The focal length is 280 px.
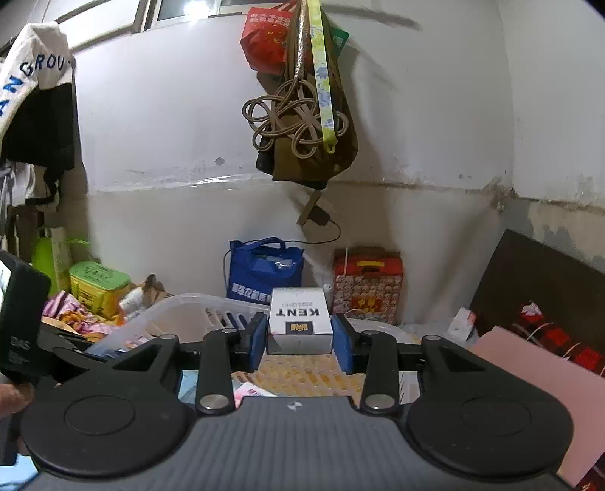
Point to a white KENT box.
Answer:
(301, 321)

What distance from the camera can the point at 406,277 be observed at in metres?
1.068

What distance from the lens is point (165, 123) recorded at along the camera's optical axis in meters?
0.875

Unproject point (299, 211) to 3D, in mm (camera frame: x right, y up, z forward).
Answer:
(-9, 152, 985)

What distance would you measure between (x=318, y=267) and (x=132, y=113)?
956mm

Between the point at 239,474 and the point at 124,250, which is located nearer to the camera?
the point at 239,474

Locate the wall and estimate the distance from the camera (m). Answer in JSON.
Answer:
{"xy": [403, 119], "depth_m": 0.893}

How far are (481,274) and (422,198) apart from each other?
1.516ft

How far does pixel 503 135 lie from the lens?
89.0 cm

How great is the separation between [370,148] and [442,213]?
1.251 ft

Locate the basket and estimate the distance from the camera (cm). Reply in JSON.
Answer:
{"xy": [182, 314], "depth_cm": 30.4}

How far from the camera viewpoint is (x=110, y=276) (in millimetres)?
957

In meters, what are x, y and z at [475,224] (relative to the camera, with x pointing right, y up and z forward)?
(0.719, 0.123, 1.006)

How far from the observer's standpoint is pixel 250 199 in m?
0.968

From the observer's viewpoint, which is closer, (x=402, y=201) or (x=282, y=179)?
(x=282, y=179)

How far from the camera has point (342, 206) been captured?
0.985m

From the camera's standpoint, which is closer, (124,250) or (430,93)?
(430,93)

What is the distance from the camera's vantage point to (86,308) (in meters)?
0.839

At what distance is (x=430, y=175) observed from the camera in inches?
37.51

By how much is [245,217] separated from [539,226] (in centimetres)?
113.1
